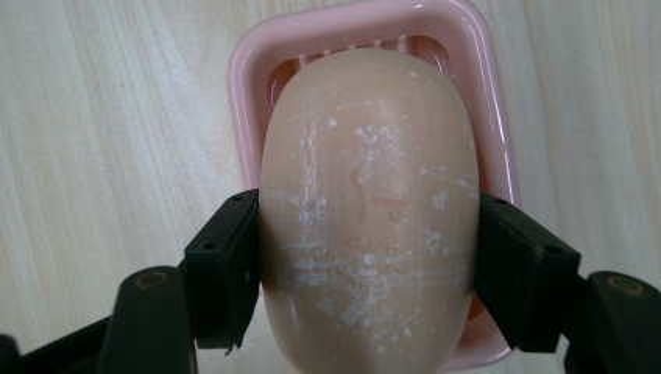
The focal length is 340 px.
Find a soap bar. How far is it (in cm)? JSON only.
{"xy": [370, 203], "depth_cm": 7.0}
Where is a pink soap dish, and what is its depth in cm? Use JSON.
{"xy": [431, 28], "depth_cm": 10.8}
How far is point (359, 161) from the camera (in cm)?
7.1
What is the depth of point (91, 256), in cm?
14.5
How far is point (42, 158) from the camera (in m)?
0.144
